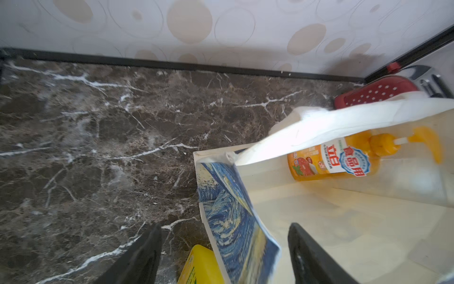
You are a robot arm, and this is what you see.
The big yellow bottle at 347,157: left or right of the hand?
Right.
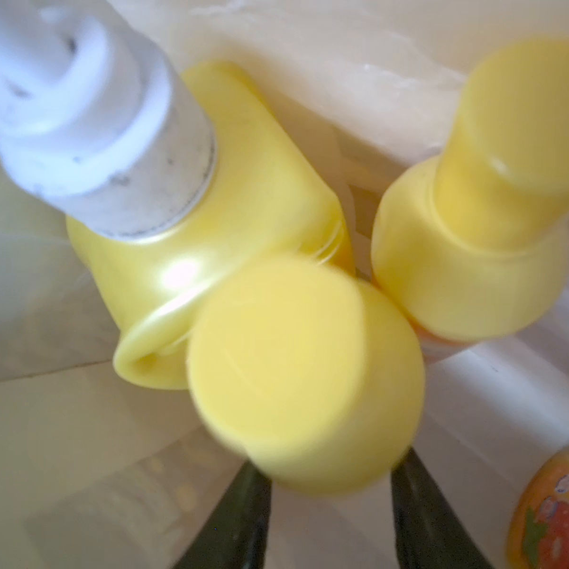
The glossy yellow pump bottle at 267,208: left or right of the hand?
Left.
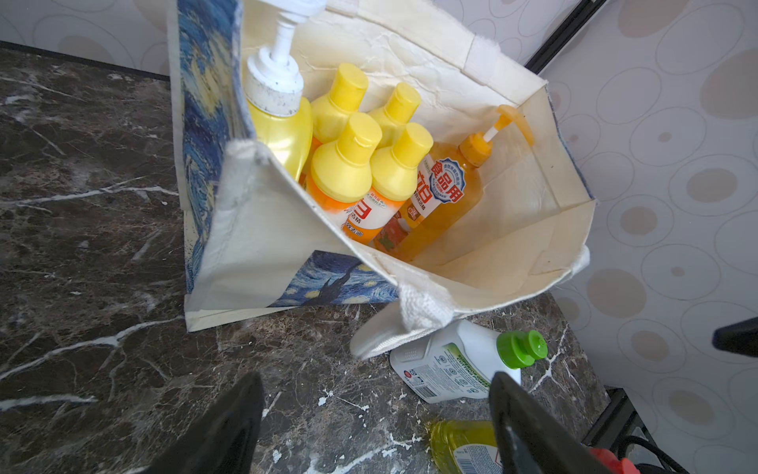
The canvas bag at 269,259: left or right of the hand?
Left.
